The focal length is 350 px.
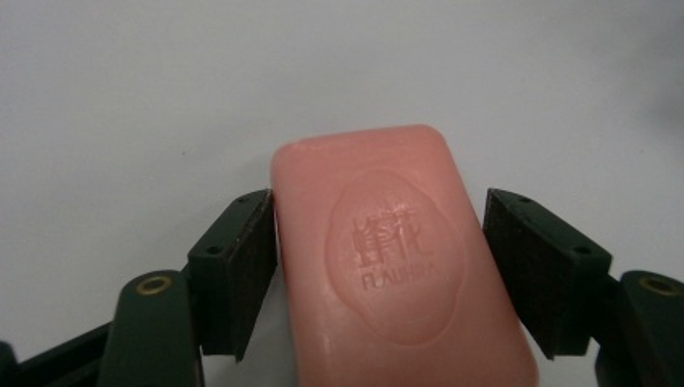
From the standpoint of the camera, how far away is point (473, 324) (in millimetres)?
75

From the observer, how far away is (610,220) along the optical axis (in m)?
0.12

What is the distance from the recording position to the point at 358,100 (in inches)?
5.53

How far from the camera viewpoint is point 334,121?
13.5 cm

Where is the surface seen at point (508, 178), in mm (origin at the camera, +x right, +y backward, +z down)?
(61, -128, -6)

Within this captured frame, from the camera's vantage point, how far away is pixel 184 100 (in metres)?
0.14

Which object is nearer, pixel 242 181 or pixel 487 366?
pixel 487 366

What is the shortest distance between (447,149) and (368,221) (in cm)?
3.4

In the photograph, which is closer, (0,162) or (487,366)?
(487,366)

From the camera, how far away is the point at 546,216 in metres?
0.08

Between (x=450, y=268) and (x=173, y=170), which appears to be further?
(x=173, y=170)

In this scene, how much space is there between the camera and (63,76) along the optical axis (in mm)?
138

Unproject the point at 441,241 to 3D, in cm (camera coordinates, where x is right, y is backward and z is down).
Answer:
(2.3, -8.0, 1.1)

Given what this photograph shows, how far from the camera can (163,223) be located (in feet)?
0.37

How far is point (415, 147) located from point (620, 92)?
0.388 feet

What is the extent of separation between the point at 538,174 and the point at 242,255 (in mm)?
111

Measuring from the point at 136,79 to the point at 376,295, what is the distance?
128mm
